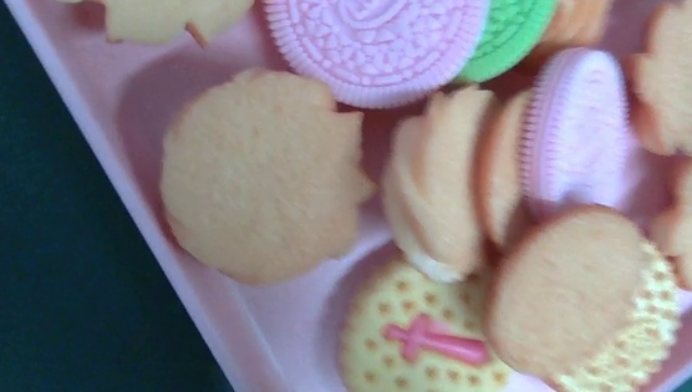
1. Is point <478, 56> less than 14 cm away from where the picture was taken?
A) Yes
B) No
A
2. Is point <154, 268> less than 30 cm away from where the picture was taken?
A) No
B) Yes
B
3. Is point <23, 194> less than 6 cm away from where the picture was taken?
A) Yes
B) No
B
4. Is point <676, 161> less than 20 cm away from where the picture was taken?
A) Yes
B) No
A
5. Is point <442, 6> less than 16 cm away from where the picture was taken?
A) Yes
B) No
A
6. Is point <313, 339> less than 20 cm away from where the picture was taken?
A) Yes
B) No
A
